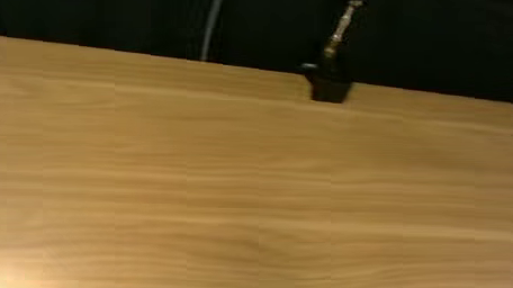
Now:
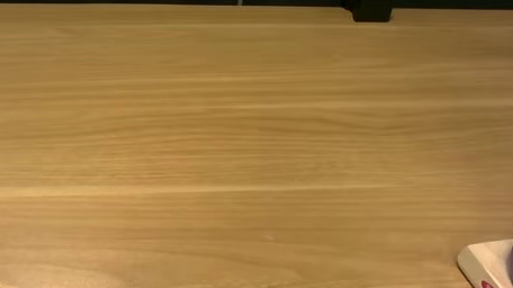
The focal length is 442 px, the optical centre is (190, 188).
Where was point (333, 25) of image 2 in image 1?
[288, 103]
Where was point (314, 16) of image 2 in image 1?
[272, 87]
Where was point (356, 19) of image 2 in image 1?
[312, 97]
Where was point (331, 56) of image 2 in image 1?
[276, 152]
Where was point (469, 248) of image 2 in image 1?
out of view
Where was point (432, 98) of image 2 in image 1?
[354, 221]
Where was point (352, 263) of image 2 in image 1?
out of view
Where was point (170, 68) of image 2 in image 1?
[117, 155]
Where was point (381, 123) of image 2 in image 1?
[301, 252]
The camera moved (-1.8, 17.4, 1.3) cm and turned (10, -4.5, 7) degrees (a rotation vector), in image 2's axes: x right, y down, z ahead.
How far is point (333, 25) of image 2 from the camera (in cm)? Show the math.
Same point in image 1: (288, 103)
Lens distortion: small
Corrected for the turn = (288, 103) rotated by (-10, 4.5, -7) degrees = (316, 167)
Shift in y = 167 - 25 = 142 px
Pixels from centre = 167 - 188 = -21 px
Depth = (focal length * move down - pixels from centre * move ahead) / shift = (442 * 17.4 - (-21) * 1.3) / 142 = (7690.8 - (-27.3)) / 142 = 7718.1 / 142 = 54.4 cm
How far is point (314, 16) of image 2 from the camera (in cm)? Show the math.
Same point in image 1: (272, 87)
Lens distortion: small
Corrected for the turn = (272, 87) rotated by (-10, 4.5, -7) degrees = (298, 154)
Shift in y = 154 - 16 = 138 px
Pixels from centre = 154 - 188 = -34 px
Depth = (focal length * move down - pixels from centre * move ahead) / shift = (442 * 17.4 - (-34) * 1.3) / 138 = (7690.8 - (-44.2)) / 138 = 7735 / 138 = 56.1 cm
